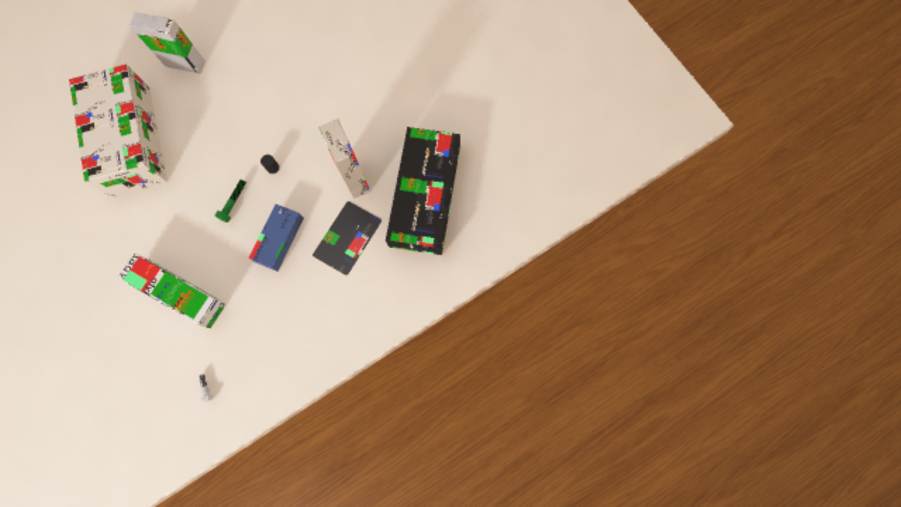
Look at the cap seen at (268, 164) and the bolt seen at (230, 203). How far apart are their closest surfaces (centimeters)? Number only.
3.0
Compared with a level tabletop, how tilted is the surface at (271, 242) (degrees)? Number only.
0
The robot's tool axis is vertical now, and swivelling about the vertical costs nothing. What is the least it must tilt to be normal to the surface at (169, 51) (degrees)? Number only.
90
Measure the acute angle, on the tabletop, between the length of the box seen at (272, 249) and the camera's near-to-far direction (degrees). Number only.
26
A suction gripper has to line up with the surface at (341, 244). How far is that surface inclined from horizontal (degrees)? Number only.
0
